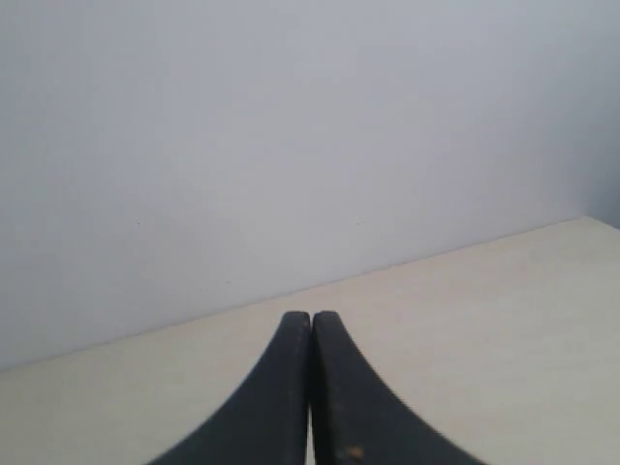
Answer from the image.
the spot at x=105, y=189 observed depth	64 cm.
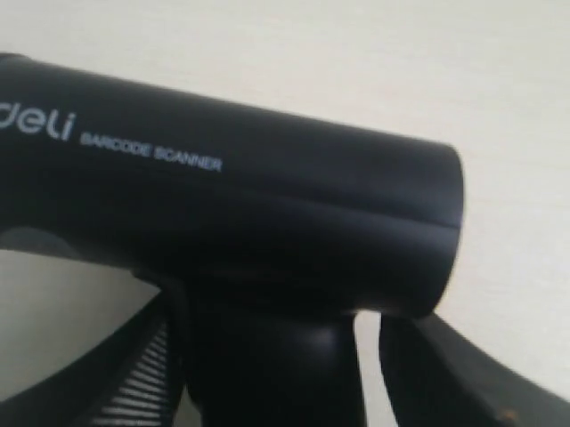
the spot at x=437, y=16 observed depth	18 cm.
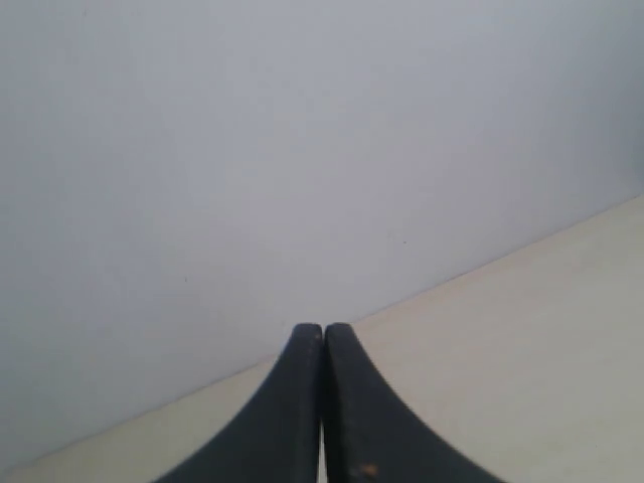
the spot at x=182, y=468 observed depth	6 cm.
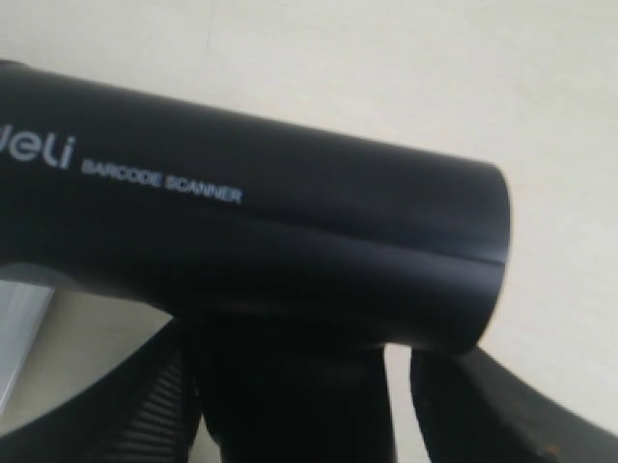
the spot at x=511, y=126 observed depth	20 cm.
